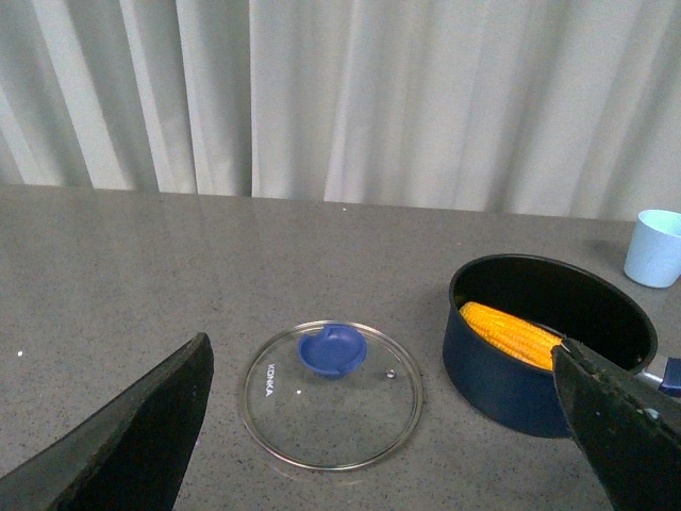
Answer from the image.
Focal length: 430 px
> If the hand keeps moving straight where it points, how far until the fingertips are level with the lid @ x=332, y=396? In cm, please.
approx. 19.5 centimetres
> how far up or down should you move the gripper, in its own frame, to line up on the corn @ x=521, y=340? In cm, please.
down: 17.4 centimetres
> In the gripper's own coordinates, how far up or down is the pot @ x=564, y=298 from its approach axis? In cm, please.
down: 18.3 centimetres
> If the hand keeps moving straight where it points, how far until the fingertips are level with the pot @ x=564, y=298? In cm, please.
approx. 28.2 centimetres
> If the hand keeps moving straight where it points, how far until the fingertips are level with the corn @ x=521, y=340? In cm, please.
approx. 20.8 centimetres
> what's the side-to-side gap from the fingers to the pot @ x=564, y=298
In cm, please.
right: 22.5 centimetres
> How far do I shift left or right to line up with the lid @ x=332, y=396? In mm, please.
left: 15 millimetres
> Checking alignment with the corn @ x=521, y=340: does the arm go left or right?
right
